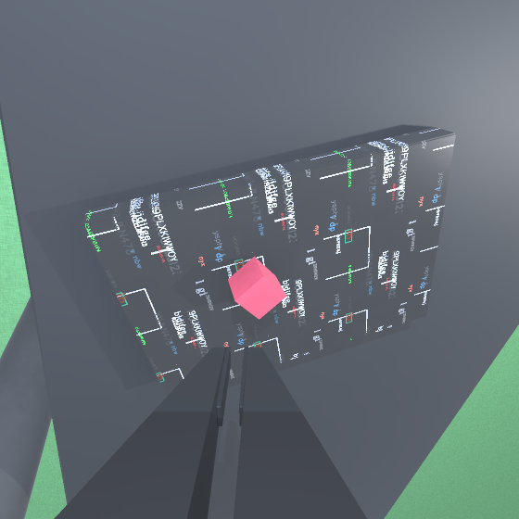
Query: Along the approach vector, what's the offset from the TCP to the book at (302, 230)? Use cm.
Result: 11.6
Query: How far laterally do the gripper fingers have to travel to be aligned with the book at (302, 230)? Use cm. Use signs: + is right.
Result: 3.7
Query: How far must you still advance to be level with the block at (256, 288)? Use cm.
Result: 8.7
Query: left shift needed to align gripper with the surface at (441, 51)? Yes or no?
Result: no
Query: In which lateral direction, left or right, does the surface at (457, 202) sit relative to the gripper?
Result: right
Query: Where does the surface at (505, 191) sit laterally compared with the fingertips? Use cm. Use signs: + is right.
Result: 21.9
